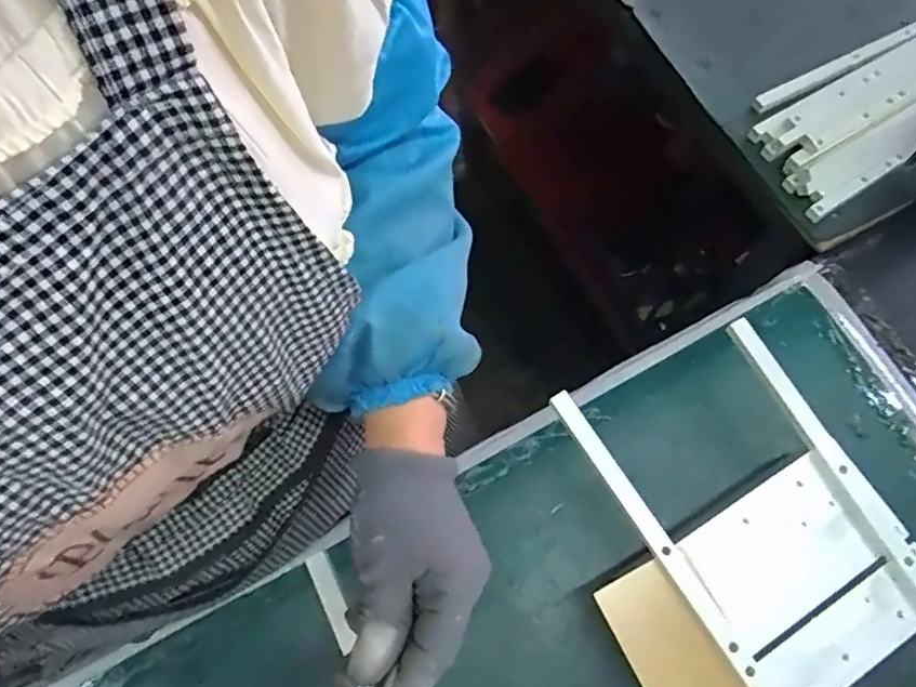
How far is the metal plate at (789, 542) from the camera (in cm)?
38.1
